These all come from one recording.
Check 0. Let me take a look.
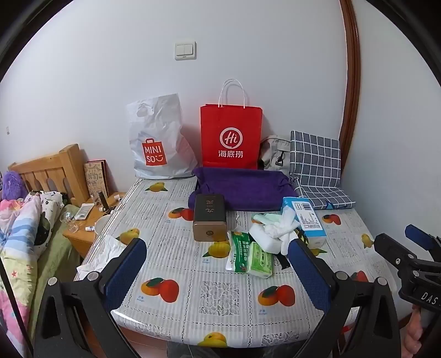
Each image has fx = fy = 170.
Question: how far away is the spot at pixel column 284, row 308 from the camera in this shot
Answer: 265 mm

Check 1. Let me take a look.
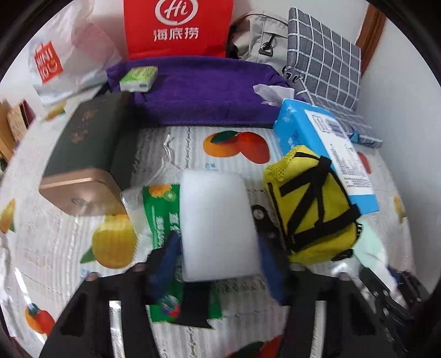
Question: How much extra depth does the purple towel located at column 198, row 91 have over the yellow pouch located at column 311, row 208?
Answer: 126 mm

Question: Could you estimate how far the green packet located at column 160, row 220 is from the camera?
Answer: 130 mm

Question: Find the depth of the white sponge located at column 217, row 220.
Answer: 118 mm

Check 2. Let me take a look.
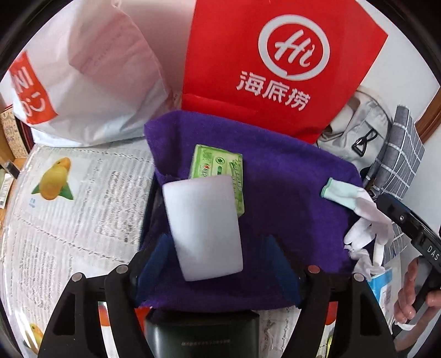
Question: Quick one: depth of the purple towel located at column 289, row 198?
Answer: 213 mm

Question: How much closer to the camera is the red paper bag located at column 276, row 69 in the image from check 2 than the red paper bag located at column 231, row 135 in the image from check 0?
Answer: 462 mm

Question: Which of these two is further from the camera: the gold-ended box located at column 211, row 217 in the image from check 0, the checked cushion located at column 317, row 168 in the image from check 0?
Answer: The checked cushion

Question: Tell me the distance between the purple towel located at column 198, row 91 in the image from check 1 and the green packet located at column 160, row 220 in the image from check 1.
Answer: 228 mm

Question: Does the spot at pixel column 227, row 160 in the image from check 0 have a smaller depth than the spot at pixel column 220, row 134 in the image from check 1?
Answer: No

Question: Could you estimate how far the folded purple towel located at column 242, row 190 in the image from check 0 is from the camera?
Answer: 604 mm

